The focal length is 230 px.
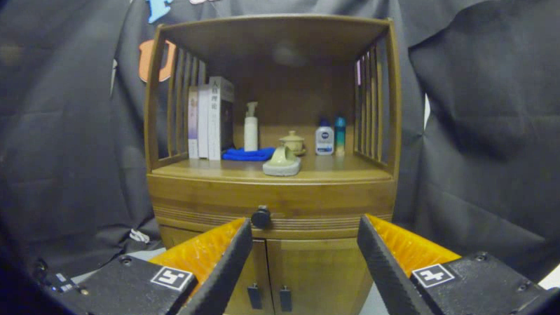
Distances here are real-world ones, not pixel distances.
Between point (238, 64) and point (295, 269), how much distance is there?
28.01 inches

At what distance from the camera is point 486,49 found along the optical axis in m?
0.413

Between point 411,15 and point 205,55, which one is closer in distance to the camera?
point 205,55

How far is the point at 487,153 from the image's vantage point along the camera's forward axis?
53.2 centimetres

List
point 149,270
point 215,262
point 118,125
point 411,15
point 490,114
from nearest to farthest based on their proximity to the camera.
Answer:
point 149,270 < point 215,262 < point 490,114 < point 411,15 < point 118,125

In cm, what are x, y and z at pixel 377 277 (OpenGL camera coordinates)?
(4.9, -7.6, -9.6)

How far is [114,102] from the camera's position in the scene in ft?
3.113

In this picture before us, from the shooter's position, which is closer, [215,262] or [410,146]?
[215,262]

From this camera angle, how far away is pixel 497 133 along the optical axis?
46.0cm

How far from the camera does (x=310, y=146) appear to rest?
0.854m

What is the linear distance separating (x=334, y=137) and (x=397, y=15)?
88.1 centimetres

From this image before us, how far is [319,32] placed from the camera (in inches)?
17.10

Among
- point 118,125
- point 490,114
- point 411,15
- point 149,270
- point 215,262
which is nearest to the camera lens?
point 149,270

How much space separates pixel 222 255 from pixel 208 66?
2.514 feet

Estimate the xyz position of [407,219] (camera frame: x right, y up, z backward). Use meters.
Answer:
(0.619, -0.377, -0.961)

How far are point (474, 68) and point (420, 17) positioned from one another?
0.491 m

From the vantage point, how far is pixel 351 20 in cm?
35.8

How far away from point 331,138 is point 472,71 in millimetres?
628

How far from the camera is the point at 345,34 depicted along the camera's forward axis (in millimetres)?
430

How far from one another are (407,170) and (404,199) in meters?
0.167

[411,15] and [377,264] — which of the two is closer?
[377,264]

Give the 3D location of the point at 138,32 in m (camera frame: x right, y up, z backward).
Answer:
(-0.829, 0.742, -0.873)

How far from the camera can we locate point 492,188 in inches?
19.28
